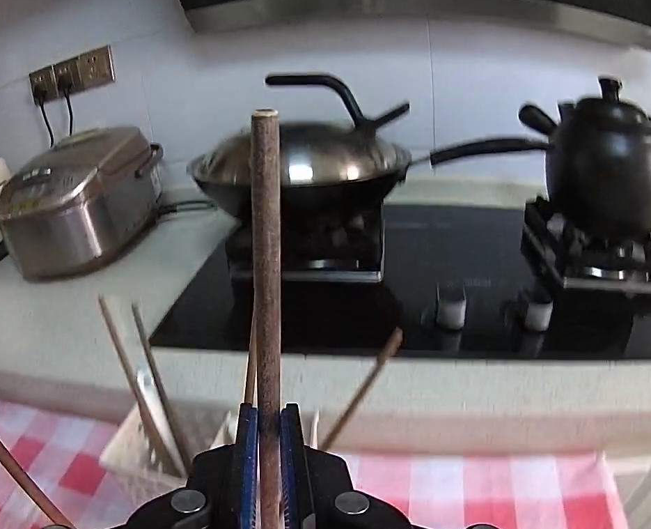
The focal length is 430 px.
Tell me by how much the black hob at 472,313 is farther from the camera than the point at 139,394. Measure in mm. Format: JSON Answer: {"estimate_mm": 176}
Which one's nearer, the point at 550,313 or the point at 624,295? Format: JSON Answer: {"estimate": "point at 550,313"}
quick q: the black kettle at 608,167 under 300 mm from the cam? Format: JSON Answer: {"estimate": false}
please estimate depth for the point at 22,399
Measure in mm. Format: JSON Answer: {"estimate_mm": 490}
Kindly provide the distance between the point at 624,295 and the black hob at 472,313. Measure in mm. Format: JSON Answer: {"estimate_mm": 263}
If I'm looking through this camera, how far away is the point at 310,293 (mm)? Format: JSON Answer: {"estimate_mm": 550}
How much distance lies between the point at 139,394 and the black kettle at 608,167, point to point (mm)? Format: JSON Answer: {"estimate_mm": 613}
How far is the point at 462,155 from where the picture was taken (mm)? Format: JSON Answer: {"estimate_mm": 552}
